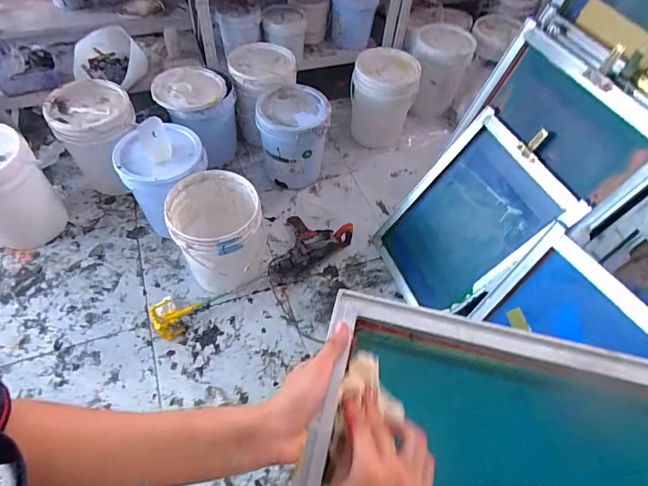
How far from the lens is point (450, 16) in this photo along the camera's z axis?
7.131 ft

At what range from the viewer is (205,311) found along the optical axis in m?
1.510

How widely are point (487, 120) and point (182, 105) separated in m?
1.227

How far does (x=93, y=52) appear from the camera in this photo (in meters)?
1.949

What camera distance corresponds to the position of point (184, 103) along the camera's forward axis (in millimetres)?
1692

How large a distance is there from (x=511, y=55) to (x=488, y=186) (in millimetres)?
391

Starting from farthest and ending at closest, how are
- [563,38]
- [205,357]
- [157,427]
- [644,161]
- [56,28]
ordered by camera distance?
[56,28], [205,357], [563,38], [644,161], [157,427]

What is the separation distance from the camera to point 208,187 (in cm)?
143.2

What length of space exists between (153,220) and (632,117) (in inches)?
65.70

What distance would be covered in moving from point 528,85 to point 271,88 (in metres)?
1.066

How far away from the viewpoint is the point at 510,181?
4.060ft

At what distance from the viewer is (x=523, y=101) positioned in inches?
45.33

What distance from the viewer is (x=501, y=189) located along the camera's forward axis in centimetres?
126.3

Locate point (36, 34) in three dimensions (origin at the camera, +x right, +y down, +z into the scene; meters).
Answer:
(-1.549, -1.122, 2.120)

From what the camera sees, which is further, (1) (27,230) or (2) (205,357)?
(1) (27,230)

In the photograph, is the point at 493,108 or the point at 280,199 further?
the point at 280,199

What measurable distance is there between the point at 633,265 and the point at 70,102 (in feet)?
8.002

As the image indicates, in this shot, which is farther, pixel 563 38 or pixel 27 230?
pixel 27 230

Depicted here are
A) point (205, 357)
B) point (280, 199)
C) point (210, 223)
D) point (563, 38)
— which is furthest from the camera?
point (280, 199)

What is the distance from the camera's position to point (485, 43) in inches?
70.90

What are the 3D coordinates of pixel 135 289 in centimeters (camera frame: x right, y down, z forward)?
(-74.8, 18.4, 156.5)

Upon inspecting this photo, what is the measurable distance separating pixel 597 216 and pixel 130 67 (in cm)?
206.6

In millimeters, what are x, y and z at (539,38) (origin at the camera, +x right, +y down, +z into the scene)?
(568, -538, 1037)
